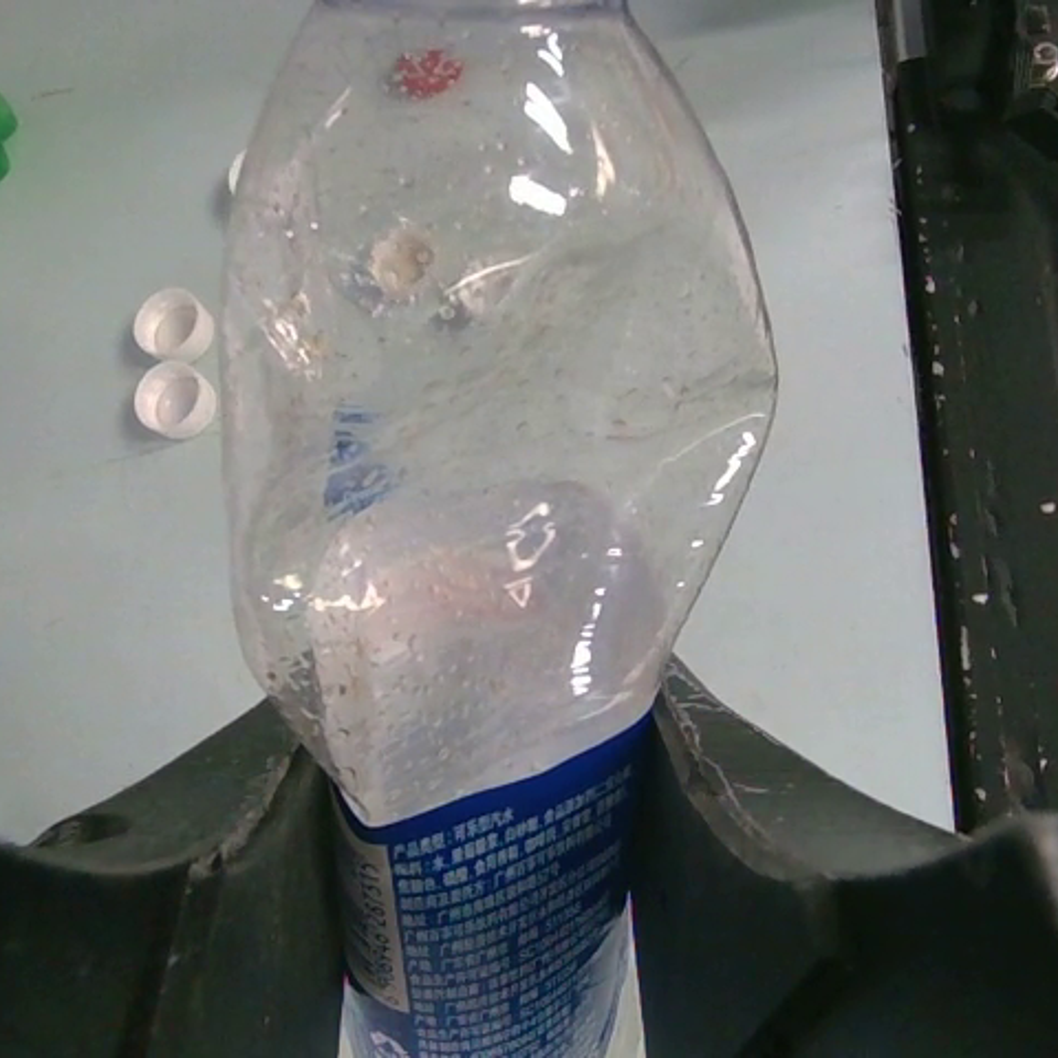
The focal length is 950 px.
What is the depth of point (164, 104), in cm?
45.0
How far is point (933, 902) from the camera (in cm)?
4.5
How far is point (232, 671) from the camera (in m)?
0.367
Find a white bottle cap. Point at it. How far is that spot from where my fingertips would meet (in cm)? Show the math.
Where the fingertips would meet: at (500, 644), depth ≈ 14.9 cm
White bottle cap: at (175, 397), depth ≈ 40.1 cm
Forward = object depth - fingertip depth = 40.1 - 14.9 = 25.2 cm
Right of the fingertips ≈ -14.2 cm
Down from the fingertips ≈ -7.4 cm
Distance = √(forward² + right² + down²) = √(25.2² + (-14.2)² + (-7.4)²) = 29.9 cm
